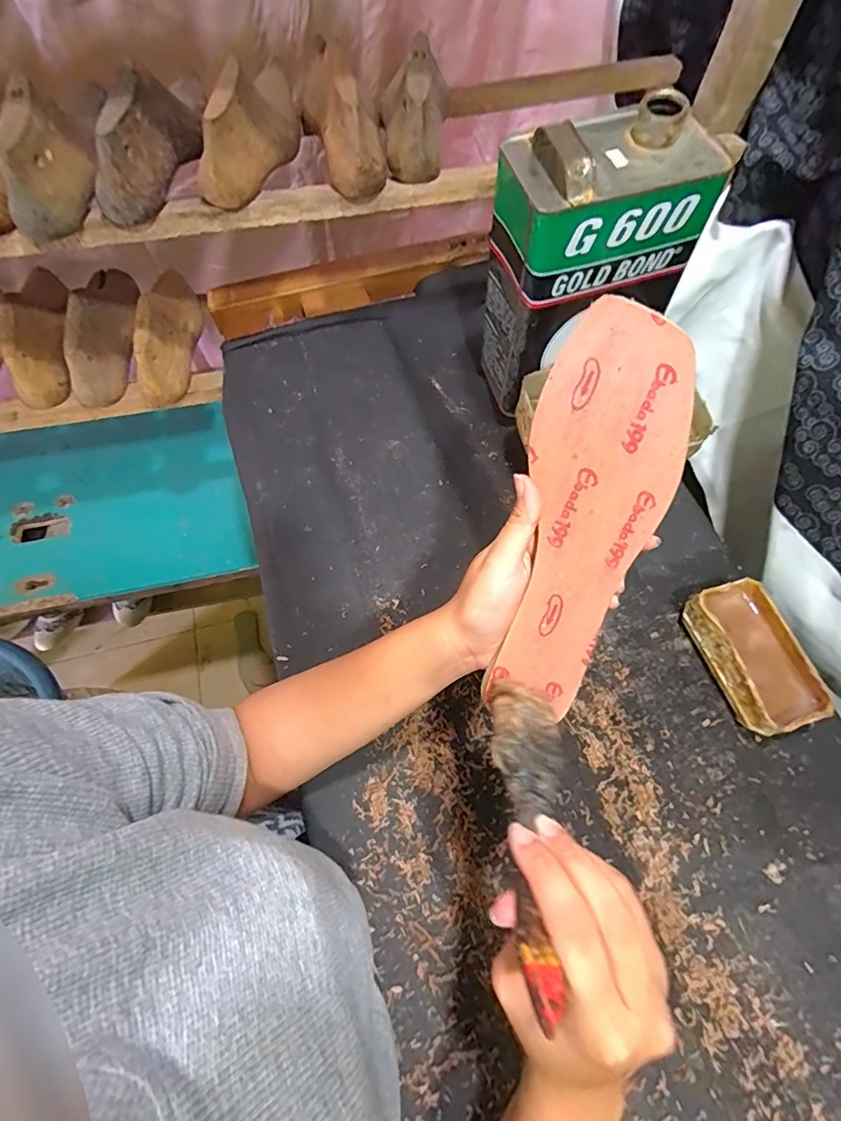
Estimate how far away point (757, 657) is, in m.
0.421
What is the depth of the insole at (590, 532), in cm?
29.0
